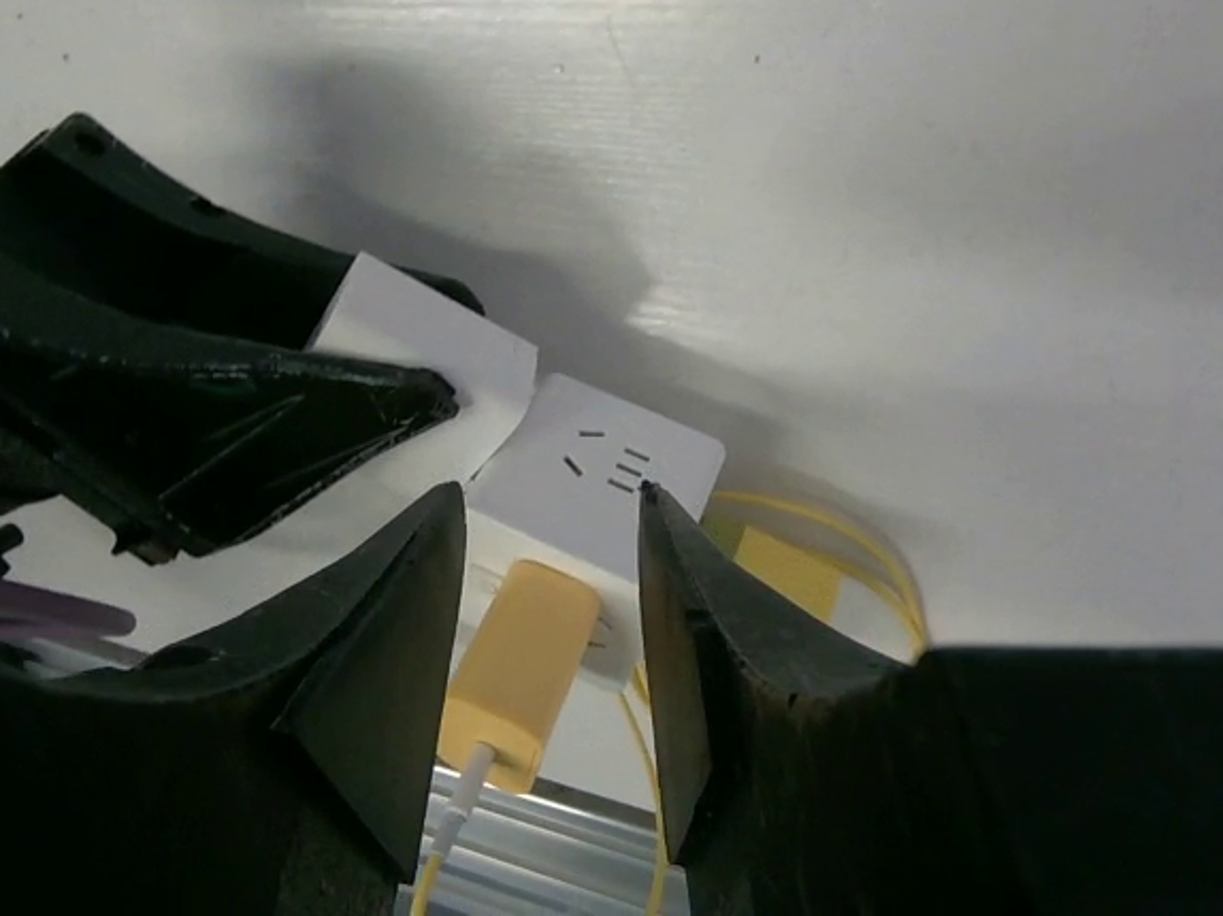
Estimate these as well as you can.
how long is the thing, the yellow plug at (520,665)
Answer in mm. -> 43 mm
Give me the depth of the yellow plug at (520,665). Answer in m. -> 0.194 m
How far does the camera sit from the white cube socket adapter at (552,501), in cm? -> 21.6 cm
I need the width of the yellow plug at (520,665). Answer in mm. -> 25 mm
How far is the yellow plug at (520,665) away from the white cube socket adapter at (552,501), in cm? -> 4.2 cm
